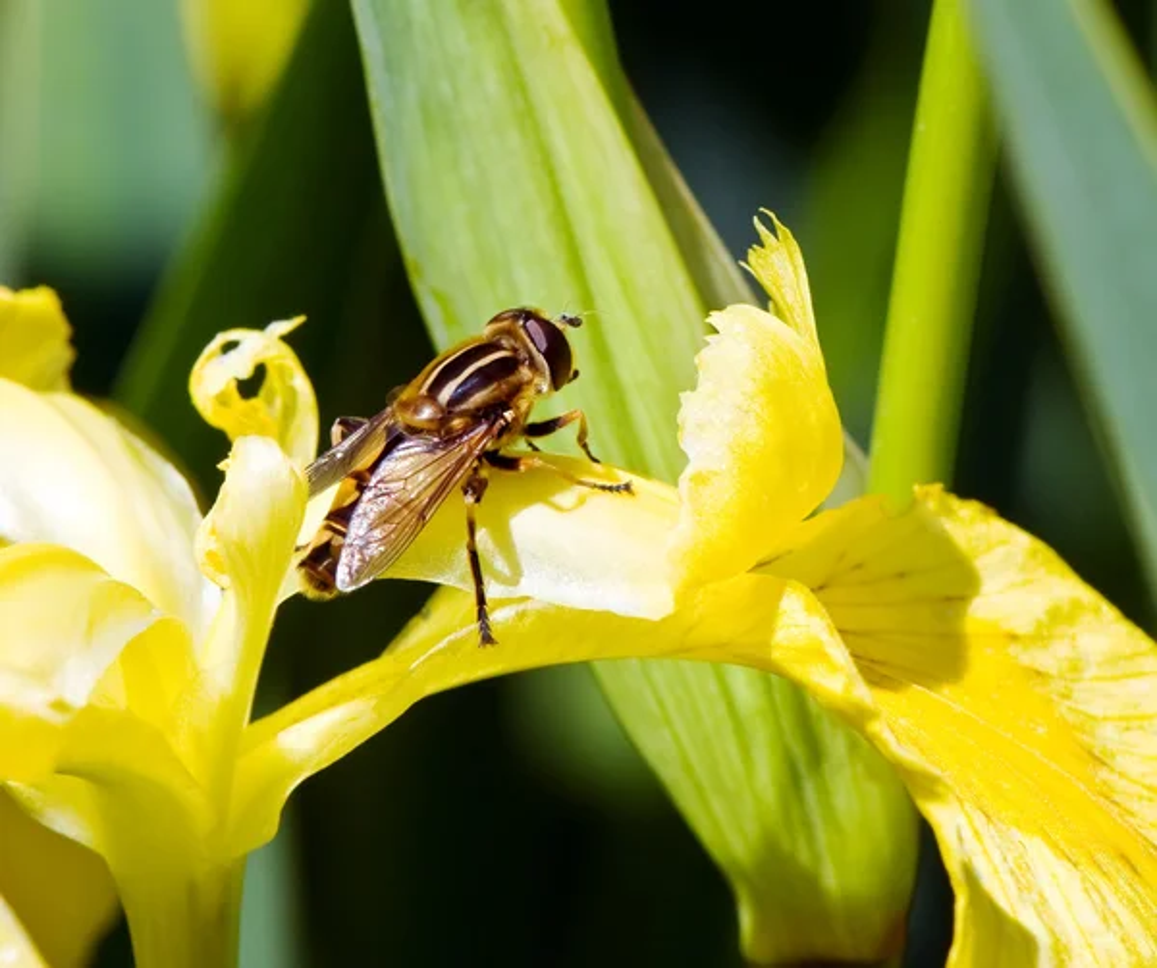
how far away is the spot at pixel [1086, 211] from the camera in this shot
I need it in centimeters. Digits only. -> 6.1
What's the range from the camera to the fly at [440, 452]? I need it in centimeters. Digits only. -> 7.5
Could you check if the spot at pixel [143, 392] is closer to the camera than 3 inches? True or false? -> False
